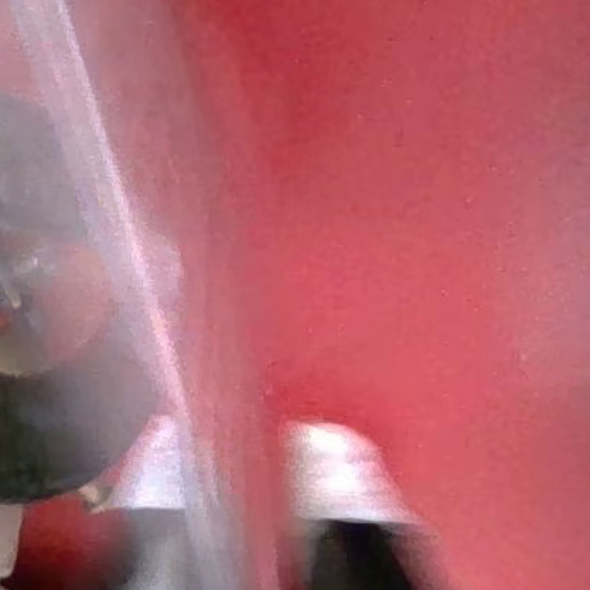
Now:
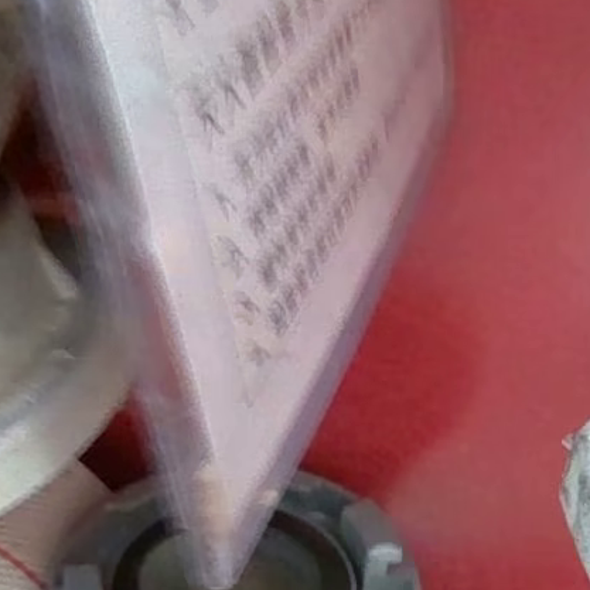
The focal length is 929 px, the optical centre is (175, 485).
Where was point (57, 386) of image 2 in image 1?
out of view
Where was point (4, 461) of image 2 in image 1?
out of view
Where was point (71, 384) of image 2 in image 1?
out of view
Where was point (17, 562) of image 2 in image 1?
out of view
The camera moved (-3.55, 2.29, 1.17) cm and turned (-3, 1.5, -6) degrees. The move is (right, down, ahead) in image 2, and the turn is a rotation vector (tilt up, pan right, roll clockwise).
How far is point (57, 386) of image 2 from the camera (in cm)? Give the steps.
In image 1: out of view, so can't triangulate
Depth ≈ 19.0 cm
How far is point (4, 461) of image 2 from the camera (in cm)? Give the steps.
In image 1: out of view, so can't triangulate
Depth ≈ 19.0 cm
